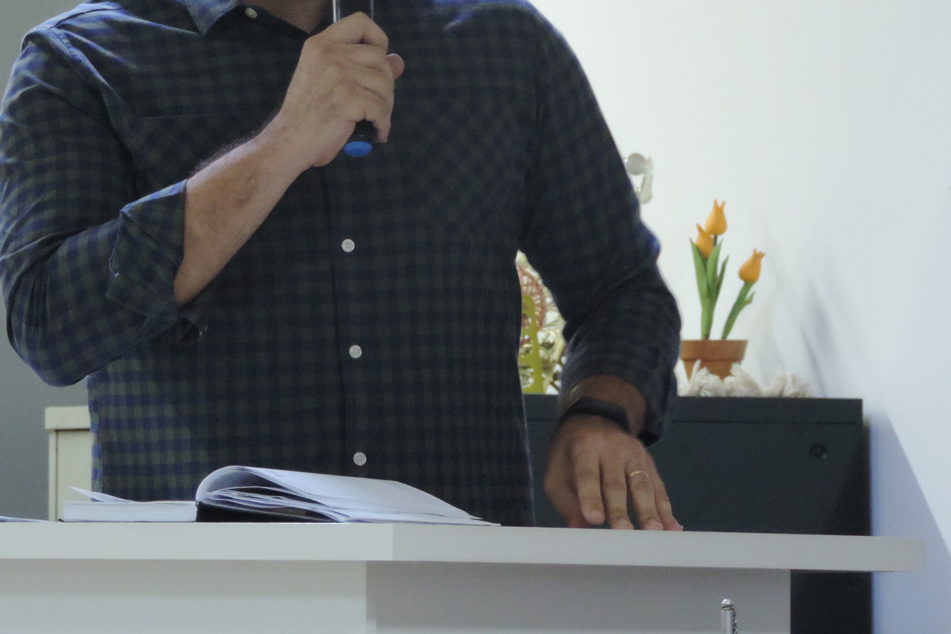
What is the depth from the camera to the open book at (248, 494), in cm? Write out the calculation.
Opposite edges: (62, 516), (475, 516)
Real size across the line of sight ~ 35.3 cm
Apparent size = 475 - 62 = 413 px
Focal length ~ 9850 px
Depth = focal length * real size / apparent size = 9850 * 35.3 / 413 = 841.9 cm
